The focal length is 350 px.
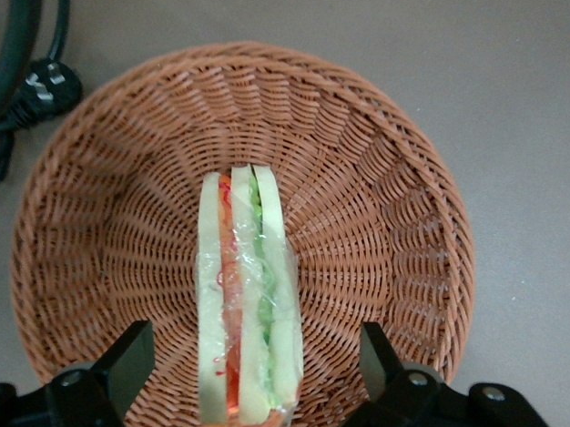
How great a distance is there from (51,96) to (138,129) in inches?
2.80

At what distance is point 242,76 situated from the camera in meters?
0.220

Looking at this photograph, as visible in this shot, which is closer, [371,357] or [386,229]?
[371,357]

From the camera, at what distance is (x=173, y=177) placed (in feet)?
0.840

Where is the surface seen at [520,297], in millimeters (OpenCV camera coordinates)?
(178, 64, 265)

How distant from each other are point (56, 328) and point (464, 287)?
0.880 ft

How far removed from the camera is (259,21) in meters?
0.263

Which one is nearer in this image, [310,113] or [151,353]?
[151,353]

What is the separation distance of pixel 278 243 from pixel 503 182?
0.181 metres

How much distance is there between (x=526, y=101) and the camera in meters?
0.256

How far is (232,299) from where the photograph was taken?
0.566ft

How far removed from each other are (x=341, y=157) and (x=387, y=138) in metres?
0.045

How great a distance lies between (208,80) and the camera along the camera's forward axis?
22.2cm

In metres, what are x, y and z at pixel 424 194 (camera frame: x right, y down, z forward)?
(0.084, -0.011, 0.211)

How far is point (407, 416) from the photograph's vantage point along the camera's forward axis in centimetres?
8.7

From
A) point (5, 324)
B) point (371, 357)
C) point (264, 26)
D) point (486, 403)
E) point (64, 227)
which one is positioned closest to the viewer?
point (486, 403)

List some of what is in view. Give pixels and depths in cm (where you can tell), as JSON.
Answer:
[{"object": "clear-wrapped sandwich", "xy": [246, 302]}, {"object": "round reddish-brown wicker basket", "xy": [374, 185], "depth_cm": 24.7}]

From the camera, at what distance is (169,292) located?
0.263 meters
